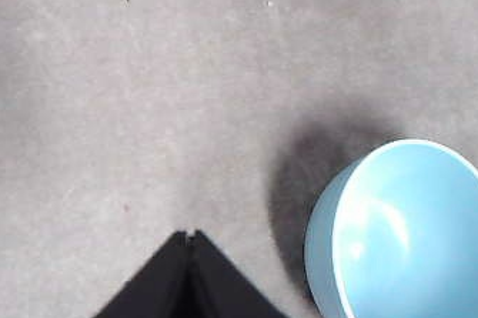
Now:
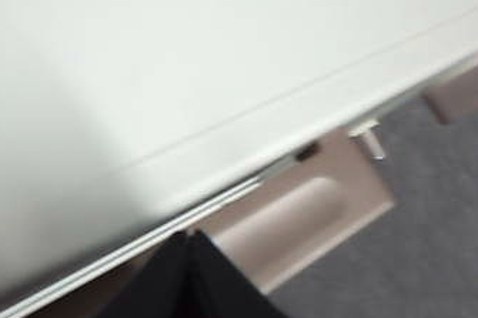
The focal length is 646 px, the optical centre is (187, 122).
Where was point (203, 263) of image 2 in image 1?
on the gripper
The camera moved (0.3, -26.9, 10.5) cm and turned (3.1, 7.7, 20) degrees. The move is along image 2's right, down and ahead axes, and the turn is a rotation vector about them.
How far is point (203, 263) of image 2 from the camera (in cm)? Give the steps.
Same point in image 1: it moves with the camera, so can't triangulate
Depth by eye ≈ 11.3 cm
